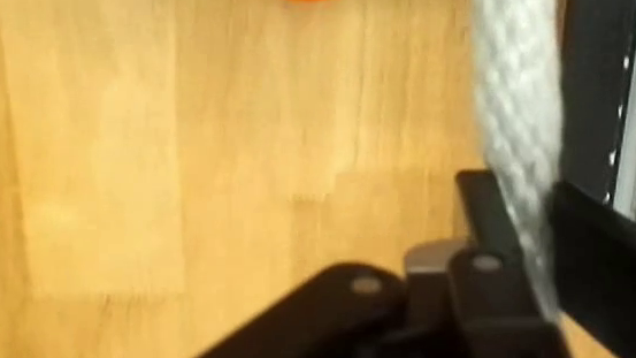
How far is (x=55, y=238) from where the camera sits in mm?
438

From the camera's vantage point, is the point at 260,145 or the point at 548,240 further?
the point at 260,145

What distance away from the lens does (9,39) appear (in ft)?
1.279

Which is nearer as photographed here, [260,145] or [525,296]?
[525,296]

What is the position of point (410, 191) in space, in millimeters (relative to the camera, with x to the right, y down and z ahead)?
(47, 6, 426)

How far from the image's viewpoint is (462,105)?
0.405 metres

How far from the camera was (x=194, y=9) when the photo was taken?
383 mm

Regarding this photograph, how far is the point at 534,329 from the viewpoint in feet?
0.335

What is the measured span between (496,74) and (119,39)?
0.273 meters

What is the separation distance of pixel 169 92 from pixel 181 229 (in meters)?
0.075

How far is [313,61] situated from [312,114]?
27 millimetres

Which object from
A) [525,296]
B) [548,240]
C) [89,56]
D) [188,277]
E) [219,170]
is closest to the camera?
[525,296]

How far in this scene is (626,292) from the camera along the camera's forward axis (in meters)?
0.129

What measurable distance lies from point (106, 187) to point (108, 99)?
0.047m

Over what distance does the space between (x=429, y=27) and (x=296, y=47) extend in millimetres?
63

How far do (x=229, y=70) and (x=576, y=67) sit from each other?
0.522 feet

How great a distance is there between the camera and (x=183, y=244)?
0.441 metres

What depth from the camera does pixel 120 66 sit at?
0.395 metres

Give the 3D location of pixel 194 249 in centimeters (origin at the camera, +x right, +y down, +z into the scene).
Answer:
(-6.3, 3.6, 44.1)

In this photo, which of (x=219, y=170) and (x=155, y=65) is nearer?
(x=155, y=65)

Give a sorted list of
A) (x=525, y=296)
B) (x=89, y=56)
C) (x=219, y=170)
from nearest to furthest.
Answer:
1. (x=525, y=296)
2. (x=89, y=56)
3. (x=219, y=170)

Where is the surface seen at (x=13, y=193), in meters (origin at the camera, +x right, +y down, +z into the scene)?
(-0.149, 0.007, 0.427)

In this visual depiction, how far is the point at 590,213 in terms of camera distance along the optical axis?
14.5 centimetres
